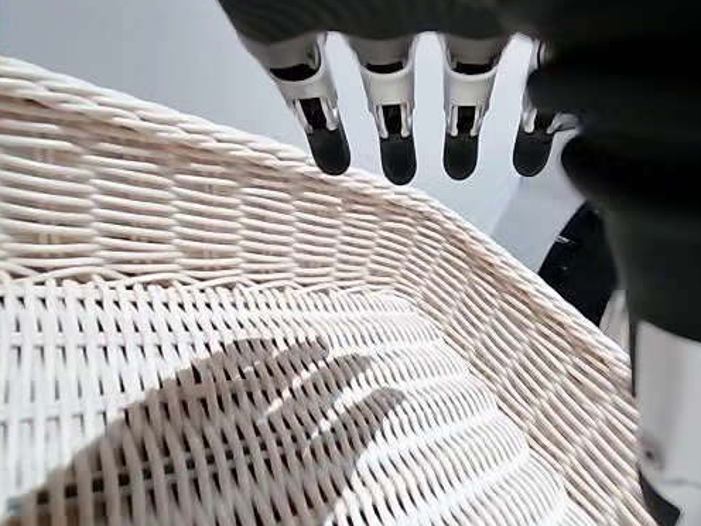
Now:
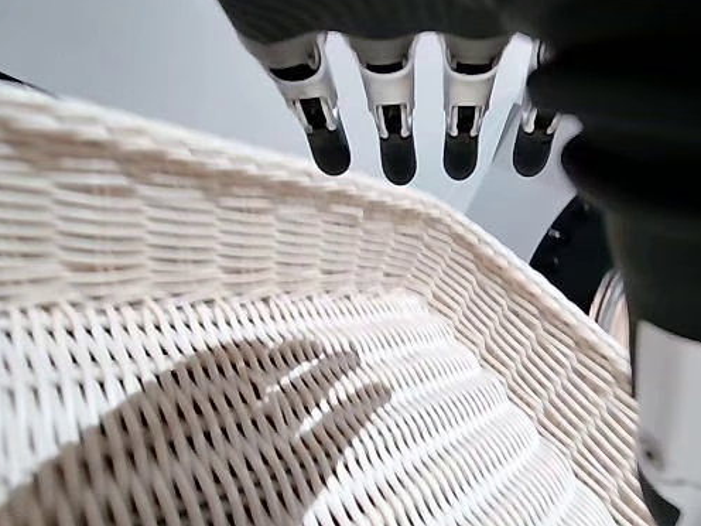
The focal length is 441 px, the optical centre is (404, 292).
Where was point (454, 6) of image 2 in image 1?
on the gripper
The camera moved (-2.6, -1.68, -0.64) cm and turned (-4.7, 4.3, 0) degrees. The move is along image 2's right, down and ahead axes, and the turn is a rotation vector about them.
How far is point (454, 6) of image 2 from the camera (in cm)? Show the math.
Same point in image 1: it moves with the camera, so can't triangulate
Estimated depth ≈ 6.5 cm
